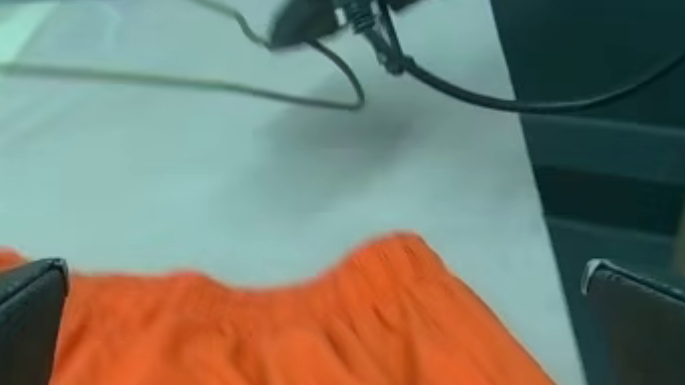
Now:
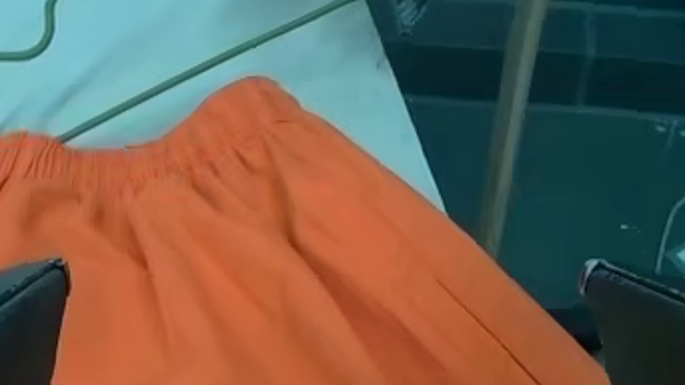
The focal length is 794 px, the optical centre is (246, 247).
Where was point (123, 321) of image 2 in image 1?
out of view
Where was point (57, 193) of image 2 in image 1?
[202, 325]
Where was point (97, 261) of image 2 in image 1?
out of view
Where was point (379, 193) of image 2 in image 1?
[506, 371]
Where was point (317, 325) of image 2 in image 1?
out of view
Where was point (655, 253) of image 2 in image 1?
out of view
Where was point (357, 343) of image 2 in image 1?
out of view
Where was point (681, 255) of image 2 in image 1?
out of view
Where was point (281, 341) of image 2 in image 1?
out of view
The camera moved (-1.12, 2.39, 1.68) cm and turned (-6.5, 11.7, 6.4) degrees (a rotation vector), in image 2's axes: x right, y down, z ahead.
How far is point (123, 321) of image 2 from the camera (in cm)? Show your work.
Match in image 1: out of view, so can't triangulate
Depth by eye ≈ 28.8 cm
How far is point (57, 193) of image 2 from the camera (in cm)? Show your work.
Match in image 1: (202, 325)
Lens distortion: small
Without the rotation = (202, 325) rotated by (6.5, -11.7, -6.4) degrees = (40, 249)
Parallax in y = 249 - 193 = 56 px
Pixels from centre = 249 - 247 = 2 px
Depth = (focal length × move down - pixels from centre × move ahead) / parallax = (794 × 2.39 - 2 × 1.68) / 56 = (1897.66 - 3.36) / 56 = 1894.3 / 56 = 33.8 cm
